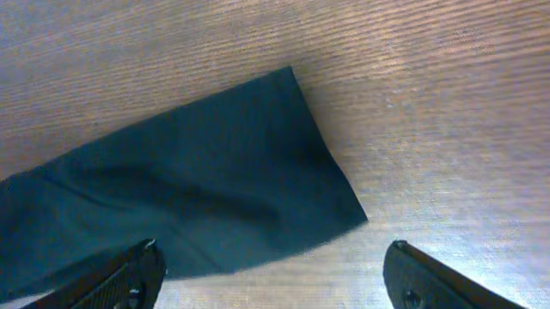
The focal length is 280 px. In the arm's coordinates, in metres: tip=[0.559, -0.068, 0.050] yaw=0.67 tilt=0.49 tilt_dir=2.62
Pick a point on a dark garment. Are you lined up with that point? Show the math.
Dark garment: pixel (215, 179)
Where the gripper would land: (292, 220)
Offset right in the image: about -0.044 m
Offset up in the image: about 0.021 m
Image right, in the arm's axes = (cos(yaw), sin(yaw)) = (cos(0.67), sin(0.67)) = (0.784, 0.621)
Image up, in the arm's axes = (-sin(yaw), cos(yaw)) = (-0.621, 0.784)
Move = offset right * image right + offset up * image up = -0.044 * (0.784, 0.621) + 0.021 * (-0.621, 0.784) = (-0.048, -0.011) m
Target = tip + move = (0.559, -0.068) + (-0.048, -0.011) = (0.511, -0.079) m
Distance to move = sqrt((-0.048)^2 + (-0.011)^2) = 0.049 m
Lined up (within 0.02 m)? 0.049 >= 0.02, so no
